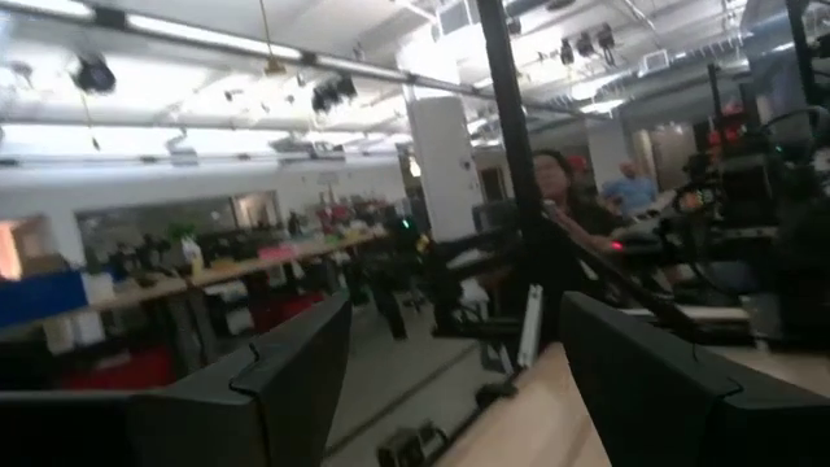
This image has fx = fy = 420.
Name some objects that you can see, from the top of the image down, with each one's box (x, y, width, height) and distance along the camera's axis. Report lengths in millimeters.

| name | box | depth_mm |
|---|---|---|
| black ceiling spotlight | [597, 23, 19, 43] | 4510 |
| black ceiling spotlight | [576, 31, 19, 26] | 4552 |
| white column | [398, 34, 84, 207] | 4051 |
| black ceiling spotlight | [560, 39, 15, 27] | 4609 |
| black ceiling spotlight | [73, 56, 44, 37] | 3575 |
| black ceiling spotlight | [323, 82, 19, 24] | 4859 |
| black ceiling spotlight | [311, 87, 20, 26] | 4893 |
| white column | [585, 117, 50, 75] | 4561 |
| blue box | [0, 271, 88, 57] | 2119 |
| long wooden workbench | [437, 344, 393, 123] | 517 |

